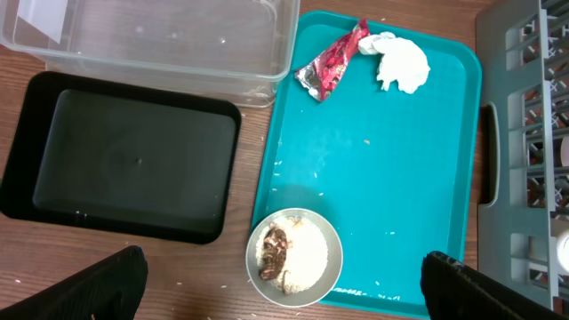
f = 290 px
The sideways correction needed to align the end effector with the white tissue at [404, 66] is 16.7 cm right.
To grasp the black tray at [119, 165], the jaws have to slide left.
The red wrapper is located 34.8 cm from the end effector's fingertips.
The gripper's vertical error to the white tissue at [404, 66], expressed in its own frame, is 1.4 cm up.
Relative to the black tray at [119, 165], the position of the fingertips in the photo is lower.
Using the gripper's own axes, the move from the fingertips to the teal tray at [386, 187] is 14.7 cm right, 14.7 cm down and 29.1 cm forward.
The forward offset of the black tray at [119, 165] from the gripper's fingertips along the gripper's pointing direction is 27.5 cm.
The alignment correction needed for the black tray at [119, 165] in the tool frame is 22.5 cm left and 10.5 cm down.
